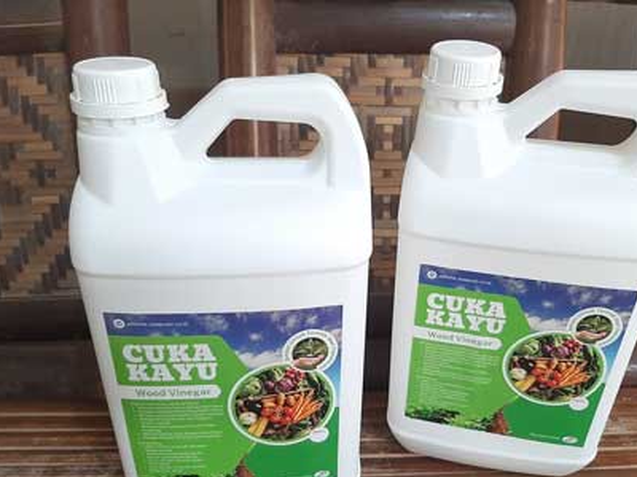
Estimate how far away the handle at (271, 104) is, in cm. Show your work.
Endpoints: (173, 128), (366, 147)
Actual span ~ 11.8 cm
Span in pixels = sqrt((366 - 173)**2 + (147 - 128)**2) = 194 px
Focal length ~ 600 px
Distance from the camera = focal length * actual span / span in pixels = 600 * 11.8 / 194 = 36.5 cm
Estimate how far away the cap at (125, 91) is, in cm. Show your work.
Endpoints: (69, 95), (166, 95)
Actual span ~ 5.6 cm
Span in pixels = 166 - 69 = 97 px
Distance from the camera = focal length * actual span / span in pixels = 600 * 5.6 / 97 = 34.6 cm
